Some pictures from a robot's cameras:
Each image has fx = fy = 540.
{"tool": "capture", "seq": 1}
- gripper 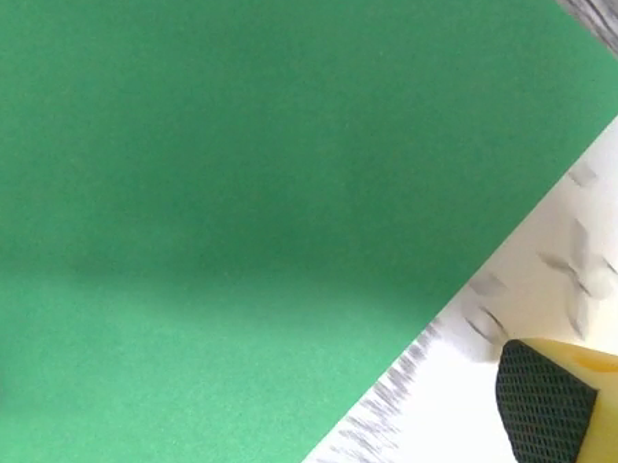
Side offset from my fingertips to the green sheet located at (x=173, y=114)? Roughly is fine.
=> Left by 11 millimetres
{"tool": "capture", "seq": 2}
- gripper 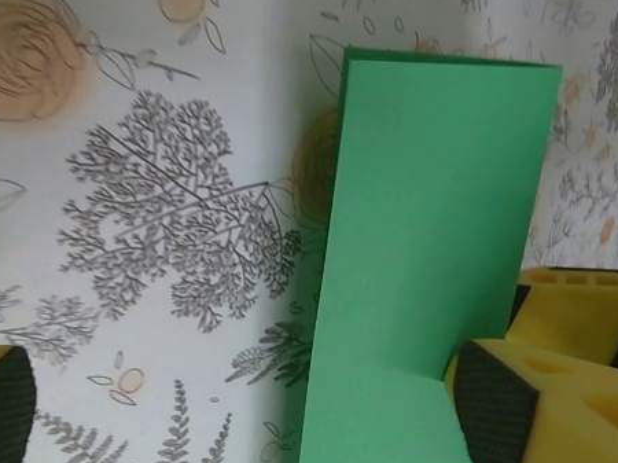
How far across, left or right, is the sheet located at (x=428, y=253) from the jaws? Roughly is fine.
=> Right by 57 millimetres
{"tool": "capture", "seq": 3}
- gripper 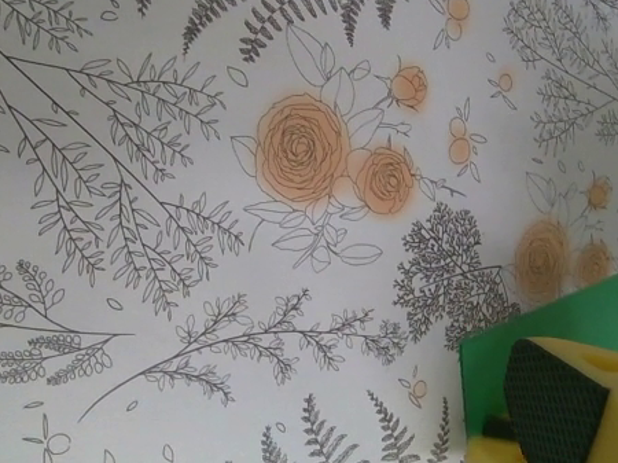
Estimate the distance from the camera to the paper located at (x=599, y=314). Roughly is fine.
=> 277 millimetres
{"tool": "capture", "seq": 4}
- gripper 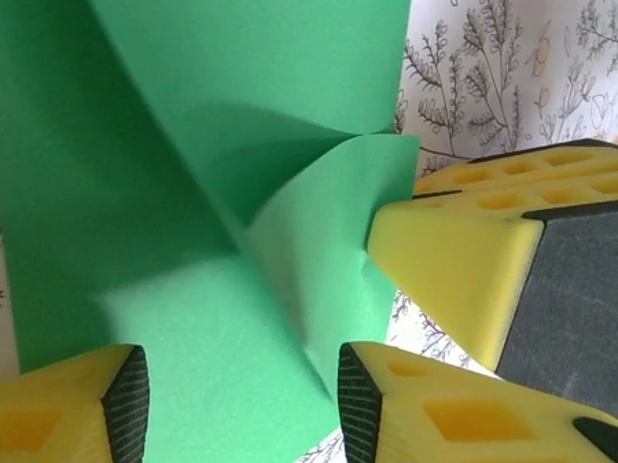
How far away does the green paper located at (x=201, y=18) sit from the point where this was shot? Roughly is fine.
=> 90 millimetres
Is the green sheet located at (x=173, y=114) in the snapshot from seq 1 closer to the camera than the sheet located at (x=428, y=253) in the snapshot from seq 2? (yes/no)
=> Yes
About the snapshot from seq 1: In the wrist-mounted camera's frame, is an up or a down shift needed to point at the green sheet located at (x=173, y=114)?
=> Up
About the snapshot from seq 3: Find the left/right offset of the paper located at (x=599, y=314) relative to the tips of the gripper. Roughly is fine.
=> Right by 189 millimetres
